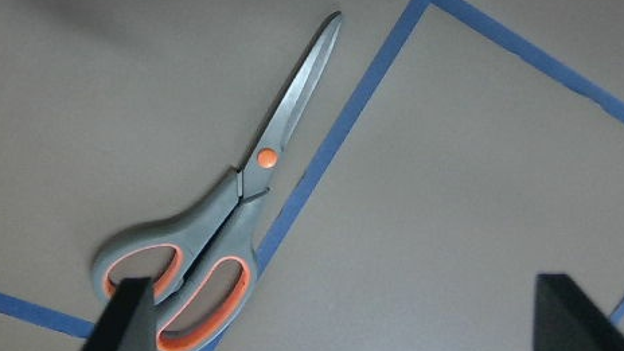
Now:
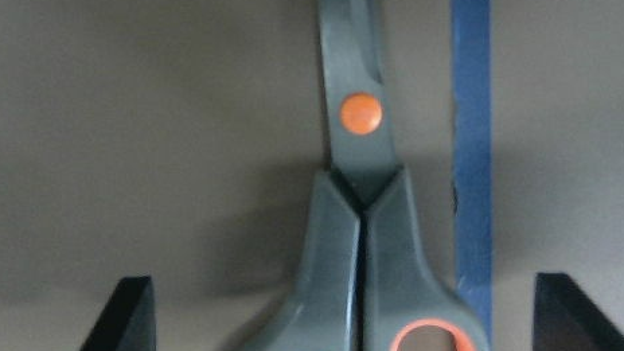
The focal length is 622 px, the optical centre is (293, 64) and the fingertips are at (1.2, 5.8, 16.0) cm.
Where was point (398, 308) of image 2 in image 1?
[229, 246]
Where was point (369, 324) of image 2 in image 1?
[213, 247]
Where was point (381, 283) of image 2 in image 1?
[229, 232]
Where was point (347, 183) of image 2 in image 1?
[242, 183]
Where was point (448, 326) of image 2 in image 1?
[244, 265]
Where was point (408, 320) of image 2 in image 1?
[230, 254]
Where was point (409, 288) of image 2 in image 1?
[239, 240]
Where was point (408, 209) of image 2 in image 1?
[260, 208]
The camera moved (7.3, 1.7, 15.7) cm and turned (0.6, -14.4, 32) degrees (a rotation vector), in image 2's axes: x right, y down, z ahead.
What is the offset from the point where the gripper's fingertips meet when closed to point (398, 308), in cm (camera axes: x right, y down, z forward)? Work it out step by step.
Same point in image 1: (229, 246)
Lens distortion: small
With the camera's turn undone = (229, 246) rotated by (-0.6, 14.4, -32) degrees = (490, 221)
Parallax in x = 490 - 398 = 92 px
Pixels from centre = 490 - 293 = 197 px
Depth = (focal length * move right - pixels from centre * move ahead) / parallax = (622 * 7.3 - 197 * 15.7) / 92 = (4540.6 - 3092.9) / 92 = 1447.7 / 92 = 15.7 cm
Right of the camera = (x - centre x) * depth / focal length = (398 - 293) * 15.7 / 622 = 2.7 cm
Down from the camera = (y - centre y) * depth / focal length = (308 - 64) * 15.7 / 622 = 6.2 cm
Offset = (right, down, depth) - fingertips = (2.7, 6.2, 15.7) - (1.2, 5.8, 16.0) = (1.5, 0.4, -0.3) cm
If I closed now, would that point be between the fingertips? yes
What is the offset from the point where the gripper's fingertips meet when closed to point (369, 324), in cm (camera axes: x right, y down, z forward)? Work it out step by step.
Same point in image 1: (213, 247)
Lens distortion: small
With the camera's turn undone = (213, 247) rotated by (-0.6, 14.4, -32) degrees = (476, 229)
Parallax in x = 476 - 369 = 107 px
Pixels from centre = 476 - 293 = 183 px
Depth = (focal length * move right - pixels from centre * move ahead) / parallax = (622 * 7.3 - 183 * 15.7) / 107 = (4540.6 - 2873.1) / 107 = 1667.5 / 107 = 15.6 cm
Right of the camera = (x - centre x) * depth / focal length = (369 - 293) * 15.6 / 622 = 1.9 cm
Down from the camera = (y - centre y) * depth / focal length = (324 - 64) * 15.6 / 622 = 6.5 cm
Offset = (right, down, depth) - fingertips = (1.9, 6.5, 15.6) - (1.2, 5.8, 16.0) = (0.7, 0.7, -0.4) cm
If I closed now, would that point be between the fingertips? yes
